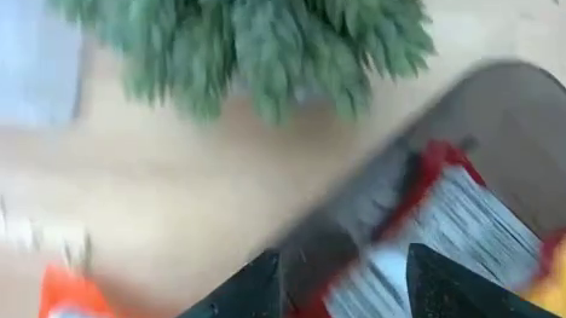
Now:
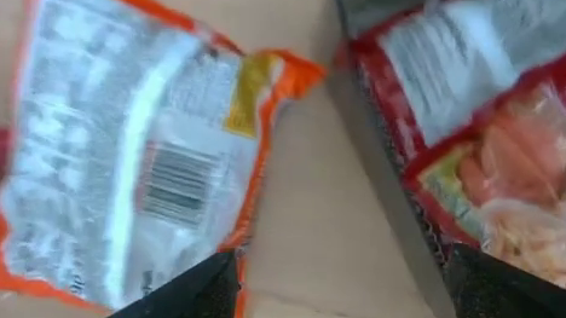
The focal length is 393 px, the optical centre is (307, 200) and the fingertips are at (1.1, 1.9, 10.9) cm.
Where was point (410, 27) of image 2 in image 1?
[346, 285]
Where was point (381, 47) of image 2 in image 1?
[327, 310]
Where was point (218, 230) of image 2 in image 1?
out of view
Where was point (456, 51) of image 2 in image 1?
[394, 303]
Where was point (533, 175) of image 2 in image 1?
out of view
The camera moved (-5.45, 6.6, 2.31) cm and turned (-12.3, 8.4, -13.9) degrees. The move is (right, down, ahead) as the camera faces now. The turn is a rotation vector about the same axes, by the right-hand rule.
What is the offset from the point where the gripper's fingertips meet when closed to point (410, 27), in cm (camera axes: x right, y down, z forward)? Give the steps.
In image 1: (346, 285)
Lens distortion: small
With the camera's turn undone = (346, 285) rotated by (12.3, -8.4, 13.9) degrees = (277, 200)
Disparity in y = 200 − 27 = 173 px
Pixels from centre = 200 − 200 = 0 px
Depth = (focal length × move down − pixels from centre × move ahead) ÷ disparity = (393 × 6.6 − 0 × 2.31) ÷ 173 = (2593.8 − 0) ÷ 173 = 2593.8 ÷ 173 = 15.0 cm
Right of the camera = (x − centre x) × depth ÷ focal length = (410 − 307) × 15.0 ÷ 393 = 3.9 cm
Down from the camera = (y − centre y) × depth ÷ focal length = (27 − 200) × 15.0 ÷ 393 = -6.6 cm
Offset = (right, down, depth) − fingertips = (3.9, -6.6, 15.0) − (1.1, 1.9, 10.9) = (2.8, -8.5, 4.1) cm
Between the fingers? no
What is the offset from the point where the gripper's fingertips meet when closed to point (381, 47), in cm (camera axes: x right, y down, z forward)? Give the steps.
In image 1: (327, 310)
Lens distortion: small
With the camera's turn undone = (327, 310) rotated by (12.3, -8.4, 13.9) degrees = (254, 219)
Disparity in y = 219 − 47 = 172 px
Pixels from centre = 219 − 200 = 19 px
Depth = (focal length × move down − pixels from centre × move ahead) ÷ disparity = (393 × 6.6 − 19 × 2.31) ÷ 172 = (2593.8 − 43.89) ÷ 172 = 2549.91 ÷ 172 = 14.8 cm
Right of the camera = (x − centre x) × depth ÷ focal length = (381 − 307) × 14.8 ÷ 393 = 2.8 cm
Down from the camera = (y − centre y) × depth ÷ focal length = (47 − 200) × 14.8 ÷ 393 = -5.8 cm
Offset = (right, down, depth) − fingertips = (2.8, -5.8, 14.8) − (1.1, 1.9, 10.9) = (1.7, -7.7, 3.9) cm
Between the fingers? no
